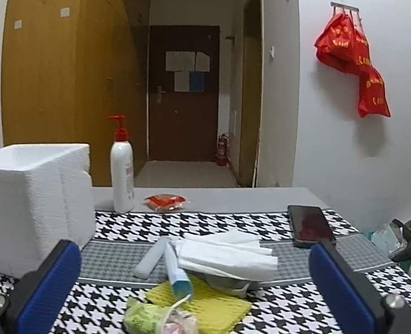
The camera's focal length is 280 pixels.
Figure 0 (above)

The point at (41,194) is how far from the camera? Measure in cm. 29 centimeters
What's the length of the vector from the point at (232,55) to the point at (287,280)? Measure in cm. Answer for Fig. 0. 358 centimeters
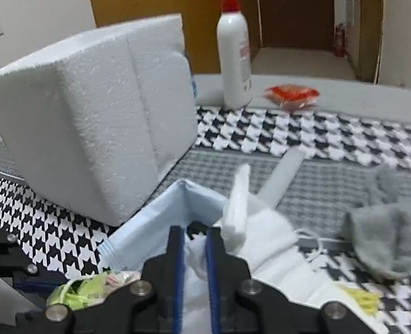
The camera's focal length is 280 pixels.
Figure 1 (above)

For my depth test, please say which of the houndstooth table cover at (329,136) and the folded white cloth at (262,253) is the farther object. the houndstooth table cover
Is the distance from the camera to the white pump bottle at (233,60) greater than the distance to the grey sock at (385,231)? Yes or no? yes
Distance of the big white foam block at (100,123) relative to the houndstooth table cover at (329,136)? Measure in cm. 28 centimeters
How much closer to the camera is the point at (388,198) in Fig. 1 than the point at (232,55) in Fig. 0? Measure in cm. 331 centimeters
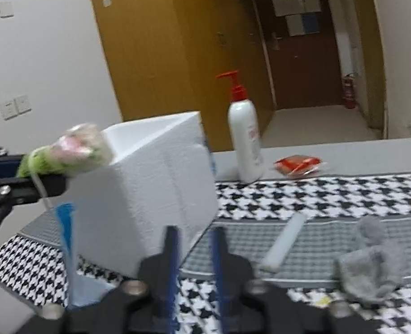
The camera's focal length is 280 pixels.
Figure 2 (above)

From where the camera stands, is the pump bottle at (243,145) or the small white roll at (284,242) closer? the small white roll
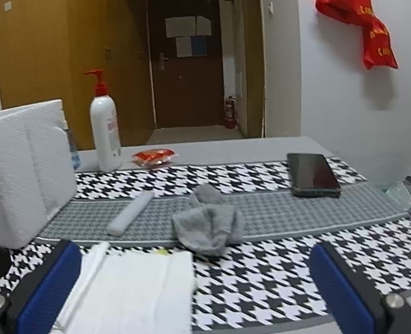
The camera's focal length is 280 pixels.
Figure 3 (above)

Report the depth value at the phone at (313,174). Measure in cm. 43 centimeters
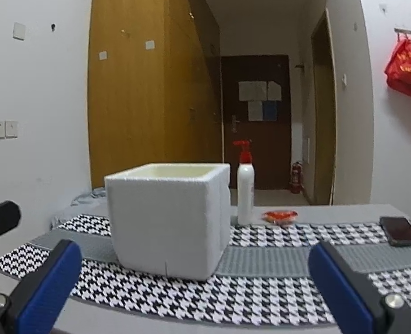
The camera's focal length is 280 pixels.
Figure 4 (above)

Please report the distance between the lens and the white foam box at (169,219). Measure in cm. 40 centimeters
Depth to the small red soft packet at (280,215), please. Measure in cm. 64 centimeters
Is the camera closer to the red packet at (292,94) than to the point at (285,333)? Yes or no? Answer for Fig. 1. no
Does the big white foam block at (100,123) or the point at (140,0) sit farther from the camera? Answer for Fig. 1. the point at (140,0)
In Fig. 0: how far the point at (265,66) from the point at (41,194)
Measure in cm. 206 centimeters
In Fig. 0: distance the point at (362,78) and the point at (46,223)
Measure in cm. 161 centimeters
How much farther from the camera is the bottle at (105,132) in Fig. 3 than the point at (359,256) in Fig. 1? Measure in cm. 31 centimeters
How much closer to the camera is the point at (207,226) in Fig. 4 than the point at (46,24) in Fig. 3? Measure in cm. 88 centimeters
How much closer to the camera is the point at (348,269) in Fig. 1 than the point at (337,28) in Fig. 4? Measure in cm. 163 centimeters
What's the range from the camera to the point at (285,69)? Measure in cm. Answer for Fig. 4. 383 centimeters
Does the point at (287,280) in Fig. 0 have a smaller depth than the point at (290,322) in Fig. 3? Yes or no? no
